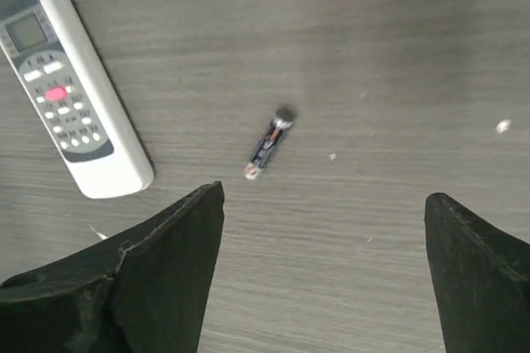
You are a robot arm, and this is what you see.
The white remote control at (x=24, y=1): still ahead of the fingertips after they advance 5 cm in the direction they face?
Yep.
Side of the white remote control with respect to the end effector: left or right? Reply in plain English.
Left!
